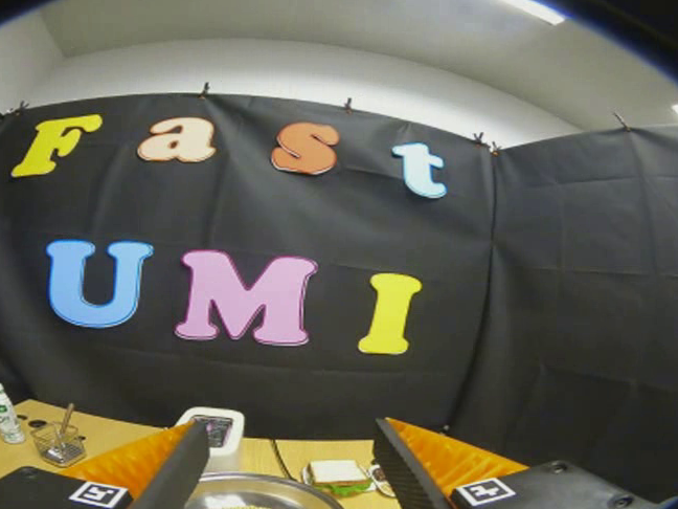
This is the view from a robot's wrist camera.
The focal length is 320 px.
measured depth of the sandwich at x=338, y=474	45.2 cm
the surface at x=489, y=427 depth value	79.1 cm
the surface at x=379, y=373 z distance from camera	82.1 cm
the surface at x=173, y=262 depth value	71.5 cm
